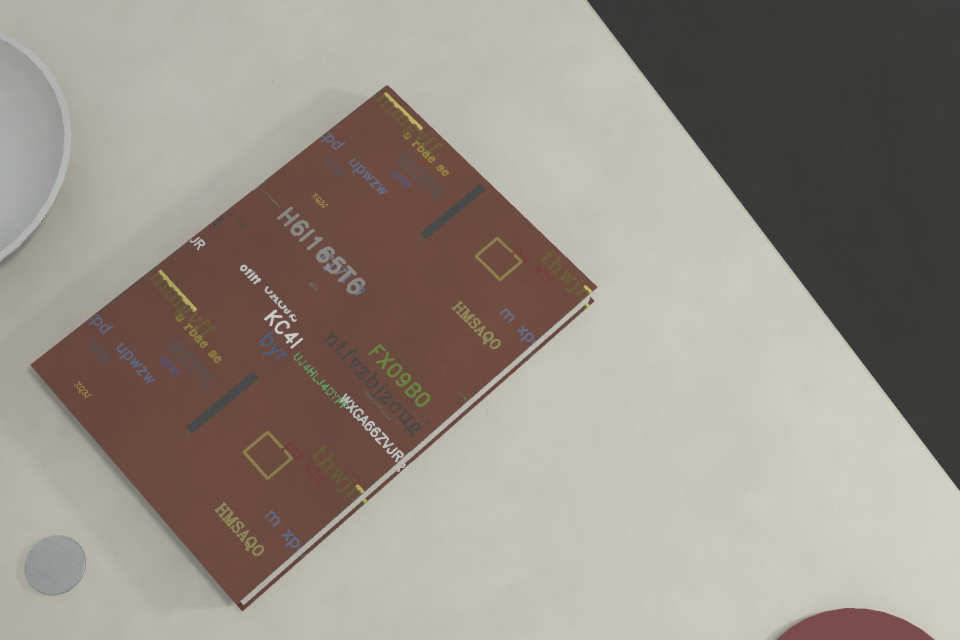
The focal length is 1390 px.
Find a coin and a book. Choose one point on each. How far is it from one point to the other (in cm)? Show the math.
Coin: at (55, 565), depth ~ 56.7 cm
Book: at (314, 341), depth ~ 58.8 cm
Difference in the image plane ~ 13.7 cm
Depth difference = 58.8 - 56.7 = 2.1 cm
Straight-line distance = sqrt(difference in the image plane**2 + depth difference**2) = sqrt(13.7**2 + 2.1**2) = 13.9 cm
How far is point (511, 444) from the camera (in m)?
0.589
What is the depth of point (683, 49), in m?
1.211
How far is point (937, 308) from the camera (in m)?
1.047
